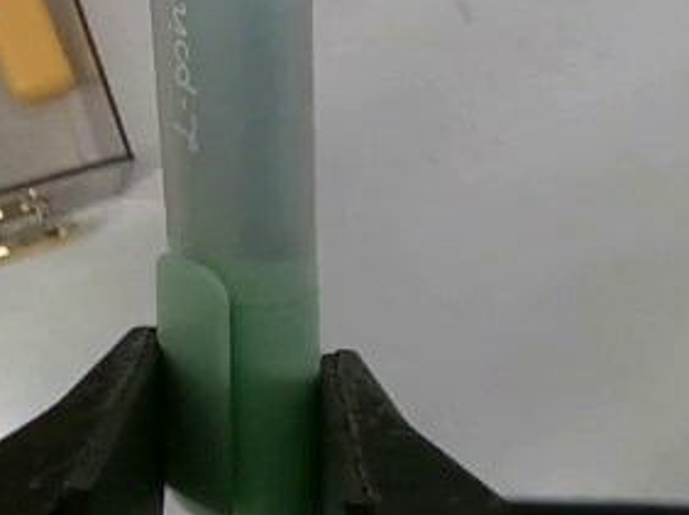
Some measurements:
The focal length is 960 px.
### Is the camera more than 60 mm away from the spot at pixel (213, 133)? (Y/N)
Y

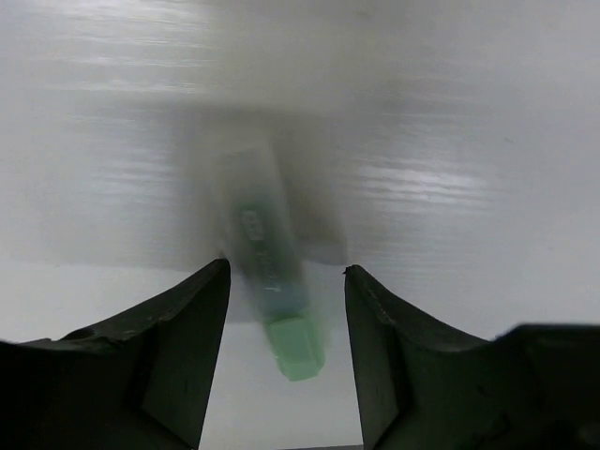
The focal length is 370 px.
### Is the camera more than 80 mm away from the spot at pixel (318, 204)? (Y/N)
Y

